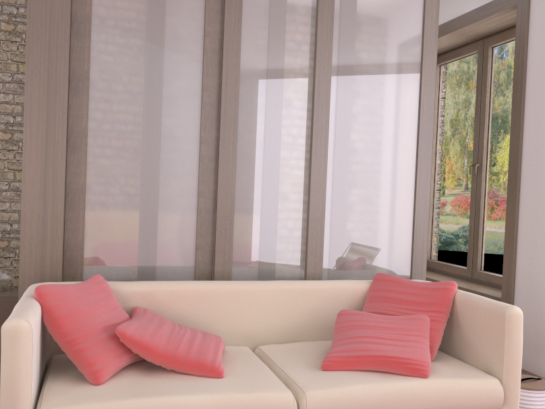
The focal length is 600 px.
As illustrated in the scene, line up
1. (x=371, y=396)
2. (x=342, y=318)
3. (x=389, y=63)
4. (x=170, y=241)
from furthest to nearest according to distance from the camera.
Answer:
(x=389, y=63) → (x=170, y=241) → (x=342, y=318) → (x=371, y=396)

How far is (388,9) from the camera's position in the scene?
142 inches

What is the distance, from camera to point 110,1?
3248 millimetres

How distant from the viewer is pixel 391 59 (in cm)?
362

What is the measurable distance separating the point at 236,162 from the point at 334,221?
0.68 meters

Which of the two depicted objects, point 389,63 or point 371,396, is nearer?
point 371,396

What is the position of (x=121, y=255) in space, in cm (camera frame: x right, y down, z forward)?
(-83, 28, 330)

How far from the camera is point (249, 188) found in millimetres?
3447

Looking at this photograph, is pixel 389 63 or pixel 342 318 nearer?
pixel 342 318

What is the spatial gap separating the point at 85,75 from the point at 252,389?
187 centimetres

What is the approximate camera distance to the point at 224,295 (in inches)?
122

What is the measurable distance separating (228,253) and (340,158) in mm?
868

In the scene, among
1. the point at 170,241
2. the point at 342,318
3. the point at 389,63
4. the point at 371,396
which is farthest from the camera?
the point at 389,63

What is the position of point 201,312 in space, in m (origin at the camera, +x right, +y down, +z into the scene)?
(-0.36, 0.56, 3.08)

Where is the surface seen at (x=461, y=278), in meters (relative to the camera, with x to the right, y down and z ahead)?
(1.84, 0.72, 5.73)

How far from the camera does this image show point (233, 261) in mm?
3434

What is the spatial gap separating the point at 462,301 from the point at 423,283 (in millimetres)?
238

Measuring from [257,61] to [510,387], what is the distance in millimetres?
2165

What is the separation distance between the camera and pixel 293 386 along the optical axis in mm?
2533

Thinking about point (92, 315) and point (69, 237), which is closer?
point (92, 315)

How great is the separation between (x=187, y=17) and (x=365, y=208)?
1.50 metres

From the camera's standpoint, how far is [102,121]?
3253mm

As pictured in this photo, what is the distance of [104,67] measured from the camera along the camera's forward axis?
325cm
